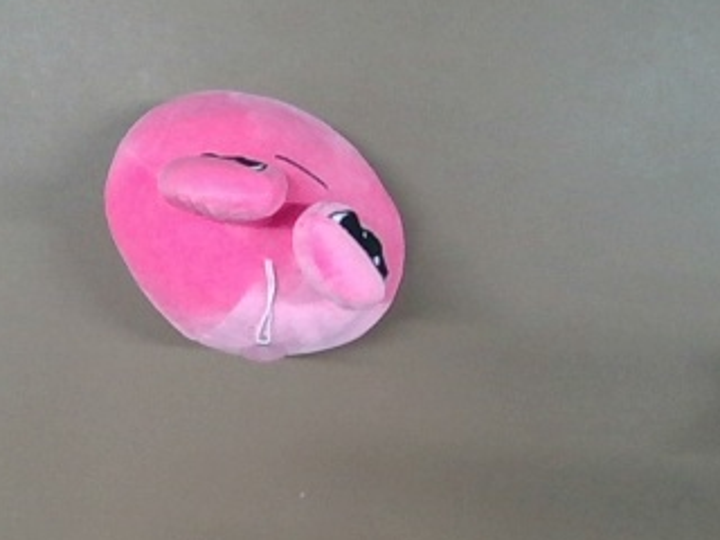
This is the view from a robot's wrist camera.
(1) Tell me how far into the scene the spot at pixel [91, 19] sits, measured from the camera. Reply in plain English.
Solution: 56.3 cm, roughly.
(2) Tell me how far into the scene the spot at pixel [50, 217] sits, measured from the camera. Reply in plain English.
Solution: 57.6 cm, roughly.
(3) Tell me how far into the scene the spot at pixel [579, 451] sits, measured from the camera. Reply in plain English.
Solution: 63.3 cm, roughly.
